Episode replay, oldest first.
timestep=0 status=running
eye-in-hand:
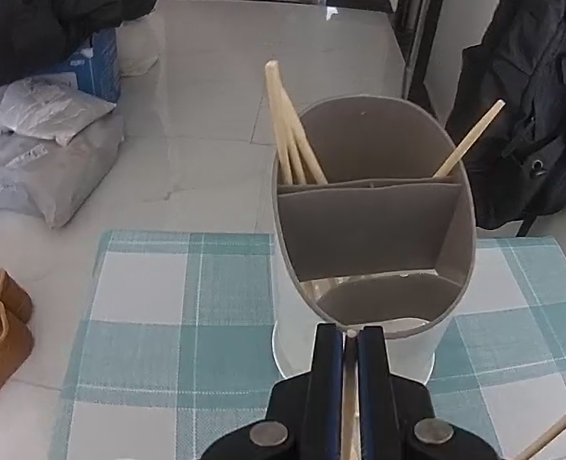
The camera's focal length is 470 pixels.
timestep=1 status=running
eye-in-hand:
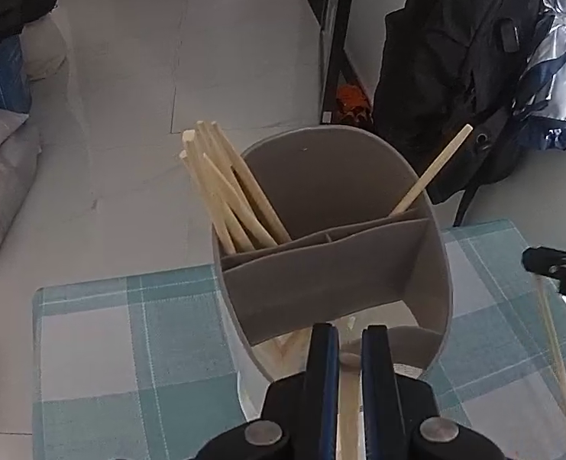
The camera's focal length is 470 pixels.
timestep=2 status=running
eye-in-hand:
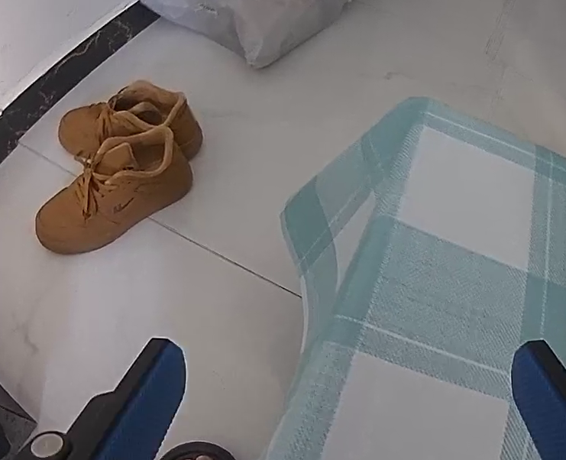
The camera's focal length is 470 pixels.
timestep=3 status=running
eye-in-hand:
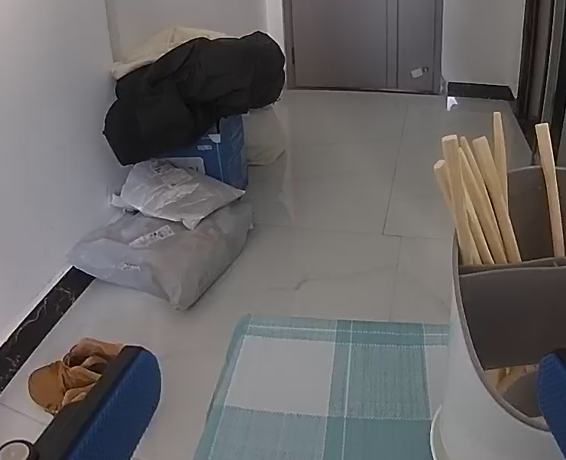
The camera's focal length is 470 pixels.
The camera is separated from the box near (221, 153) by fifty-two inches.
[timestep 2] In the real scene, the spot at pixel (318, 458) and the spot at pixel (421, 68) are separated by thirty-eight inches, point to point.
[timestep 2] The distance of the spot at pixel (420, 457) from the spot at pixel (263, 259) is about twenty-one inches.
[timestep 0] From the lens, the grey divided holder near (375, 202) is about ten inches away.
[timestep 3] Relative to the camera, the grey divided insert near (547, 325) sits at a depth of nine inches.
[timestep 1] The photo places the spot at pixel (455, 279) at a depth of fifteen inches.
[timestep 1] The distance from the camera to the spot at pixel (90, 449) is eleven inches.
